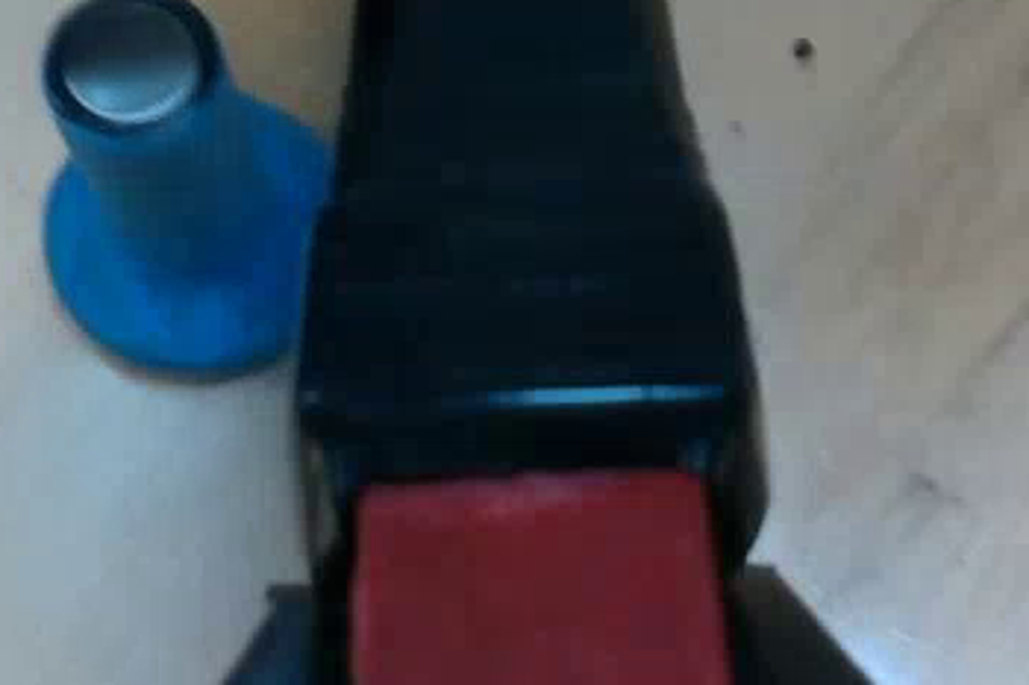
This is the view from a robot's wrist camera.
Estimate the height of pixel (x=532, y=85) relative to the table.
It's 0.181 meters up.
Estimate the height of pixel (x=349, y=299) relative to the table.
Its height is 0.187 meters.
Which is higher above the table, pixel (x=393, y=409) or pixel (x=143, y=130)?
Pixel (x=393, y=409) is higher.
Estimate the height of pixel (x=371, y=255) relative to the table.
Its height is 0.186 meters.
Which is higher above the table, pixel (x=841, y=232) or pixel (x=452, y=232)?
It's pixel (x=452, y=232).
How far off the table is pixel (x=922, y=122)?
Its height is 0.000 meters.
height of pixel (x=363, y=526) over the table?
Its height is 0.190 meters.
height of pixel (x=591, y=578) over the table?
Its height is 0.192 meters.
